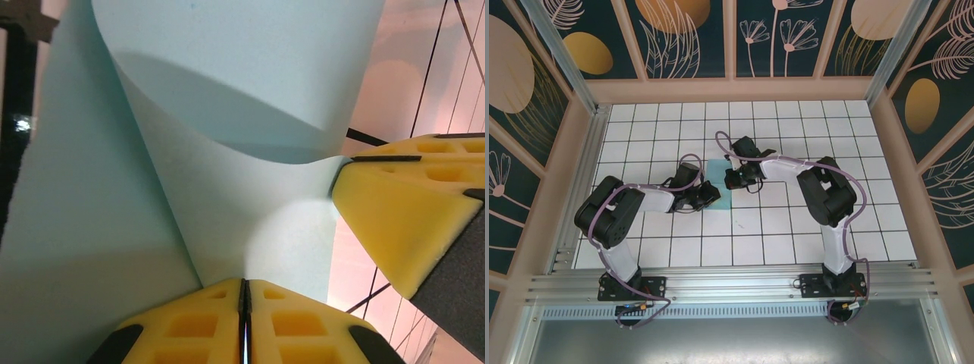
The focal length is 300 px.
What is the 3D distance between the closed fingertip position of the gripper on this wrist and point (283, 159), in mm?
44

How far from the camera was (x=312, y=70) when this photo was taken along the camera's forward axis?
9.9 cm

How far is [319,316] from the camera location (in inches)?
2.68

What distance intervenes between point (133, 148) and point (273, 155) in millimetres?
46

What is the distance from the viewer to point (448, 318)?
0.082 meters

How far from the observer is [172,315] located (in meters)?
0.069

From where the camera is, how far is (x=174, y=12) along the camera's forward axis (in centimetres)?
6.0

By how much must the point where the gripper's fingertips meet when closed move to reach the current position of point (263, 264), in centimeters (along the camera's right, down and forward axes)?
(0.6, -0.7, 0.6)

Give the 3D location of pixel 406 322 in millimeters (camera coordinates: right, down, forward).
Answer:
(183, 153, 327)

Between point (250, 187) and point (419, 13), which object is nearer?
point (250, 187)

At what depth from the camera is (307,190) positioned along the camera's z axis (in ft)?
0.347

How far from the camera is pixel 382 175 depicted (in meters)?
0.089

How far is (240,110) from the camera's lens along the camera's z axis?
3.15 inches

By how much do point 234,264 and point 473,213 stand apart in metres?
0.062

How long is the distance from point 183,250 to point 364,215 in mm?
57

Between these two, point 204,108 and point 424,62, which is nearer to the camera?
point 204,108

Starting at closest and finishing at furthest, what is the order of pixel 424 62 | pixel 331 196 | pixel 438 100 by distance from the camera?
1. pixel 331 196
2. pixel 424 62
3. pixel 438 100

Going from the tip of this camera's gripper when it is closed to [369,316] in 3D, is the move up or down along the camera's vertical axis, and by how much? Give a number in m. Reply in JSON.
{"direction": "down", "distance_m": 0.062}

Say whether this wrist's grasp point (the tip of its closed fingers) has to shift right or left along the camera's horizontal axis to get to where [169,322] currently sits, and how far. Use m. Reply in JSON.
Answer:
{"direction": "left", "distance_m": 0.017}

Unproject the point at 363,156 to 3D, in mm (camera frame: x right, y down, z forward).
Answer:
(42, -9, 102)

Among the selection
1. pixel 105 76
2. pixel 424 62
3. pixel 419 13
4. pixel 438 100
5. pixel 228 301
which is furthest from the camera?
pixel 438 100

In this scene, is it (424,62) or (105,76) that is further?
(424,62)

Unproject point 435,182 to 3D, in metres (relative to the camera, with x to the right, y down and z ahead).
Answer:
(0.052, -0.001, 0.079)

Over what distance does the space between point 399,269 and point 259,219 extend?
4.2 centimetres

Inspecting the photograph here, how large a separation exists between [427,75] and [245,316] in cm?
18.4

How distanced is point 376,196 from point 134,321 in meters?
0.074

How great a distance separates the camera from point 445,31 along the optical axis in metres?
0.189
